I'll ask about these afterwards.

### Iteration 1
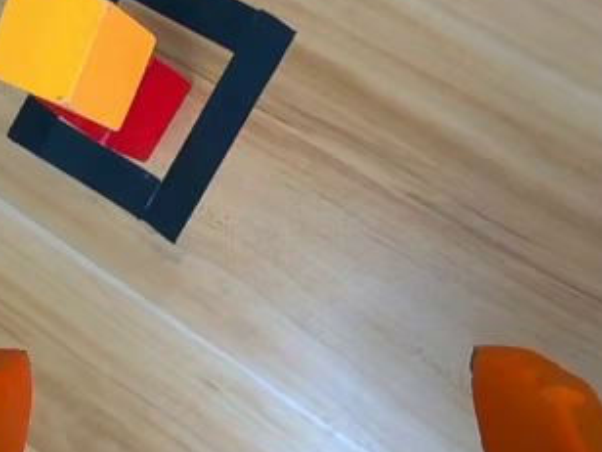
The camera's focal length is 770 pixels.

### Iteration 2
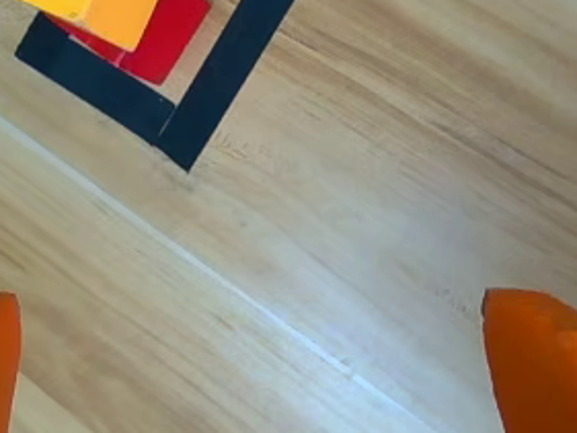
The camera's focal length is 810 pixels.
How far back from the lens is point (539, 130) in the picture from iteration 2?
About 30.0 cm

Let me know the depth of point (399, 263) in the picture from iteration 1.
About 31.2 cm

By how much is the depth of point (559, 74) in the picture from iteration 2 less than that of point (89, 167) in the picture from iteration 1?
5.1 cm

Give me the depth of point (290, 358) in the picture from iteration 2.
About 32.1 cm

